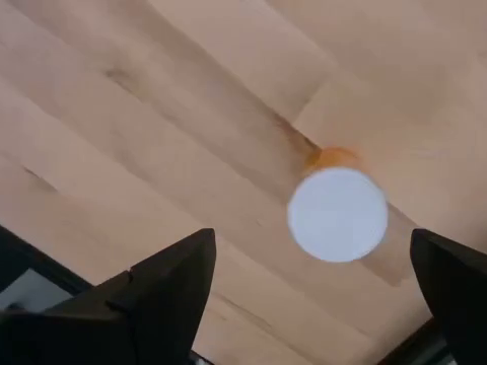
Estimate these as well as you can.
[request] Robot, how far are your fingertips from the white cap? Give it in millimetres. Return JSON.
[reply] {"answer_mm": 40}
